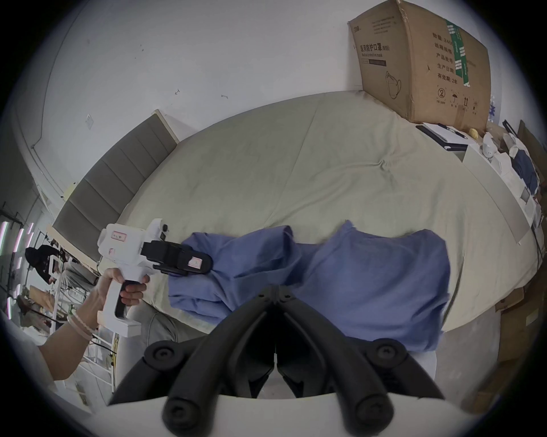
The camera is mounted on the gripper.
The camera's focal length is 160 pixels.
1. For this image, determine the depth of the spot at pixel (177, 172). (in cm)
63.5 centimetres.
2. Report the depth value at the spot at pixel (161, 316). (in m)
0.265 metres.
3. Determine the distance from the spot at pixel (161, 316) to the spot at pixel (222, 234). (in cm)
24.7 centimetres.
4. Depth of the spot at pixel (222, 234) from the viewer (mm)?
312 millimetres.
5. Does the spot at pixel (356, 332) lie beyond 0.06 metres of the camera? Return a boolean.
True
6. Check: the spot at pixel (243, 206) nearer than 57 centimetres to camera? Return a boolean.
True
